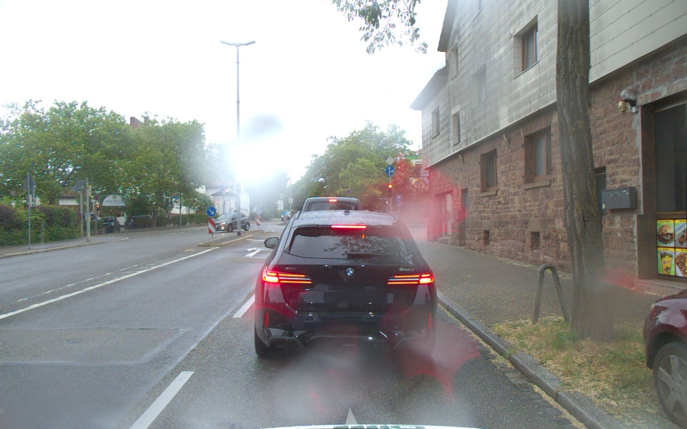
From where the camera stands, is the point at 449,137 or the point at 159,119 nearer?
the point at 449,137

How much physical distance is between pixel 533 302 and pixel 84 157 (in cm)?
5183

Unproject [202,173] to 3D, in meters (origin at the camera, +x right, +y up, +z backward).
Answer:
(-14.25, 3.44, -56.19)

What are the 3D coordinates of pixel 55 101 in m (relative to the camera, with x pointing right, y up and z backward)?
(-28.23, 10.03, -55.54)

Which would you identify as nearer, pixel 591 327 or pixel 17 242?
pixel 591 327

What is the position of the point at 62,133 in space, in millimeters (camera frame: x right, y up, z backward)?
(-26434, 6828, -53240)

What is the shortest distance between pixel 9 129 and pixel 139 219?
14.1 metres

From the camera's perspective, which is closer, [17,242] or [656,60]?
[656,60]

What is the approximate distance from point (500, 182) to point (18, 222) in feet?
74.5

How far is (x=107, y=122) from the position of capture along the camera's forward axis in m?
55.8

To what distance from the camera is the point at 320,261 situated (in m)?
5.33

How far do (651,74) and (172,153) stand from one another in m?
51.6

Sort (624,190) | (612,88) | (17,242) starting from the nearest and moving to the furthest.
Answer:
(624,190), (612,88), (17,242)

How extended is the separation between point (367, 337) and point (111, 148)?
176 feet

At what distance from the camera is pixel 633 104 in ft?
33.2

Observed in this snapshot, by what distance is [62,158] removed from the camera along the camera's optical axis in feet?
168

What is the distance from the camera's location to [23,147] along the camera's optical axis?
52.3 m

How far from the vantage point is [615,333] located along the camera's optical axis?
5623mm

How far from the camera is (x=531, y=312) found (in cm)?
795

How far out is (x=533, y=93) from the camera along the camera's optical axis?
1407 cm

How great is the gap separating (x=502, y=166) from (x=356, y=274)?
12.8m

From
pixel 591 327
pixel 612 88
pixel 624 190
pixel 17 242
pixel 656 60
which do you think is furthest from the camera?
pixel 17 242

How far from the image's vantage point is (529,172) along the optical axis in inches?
597
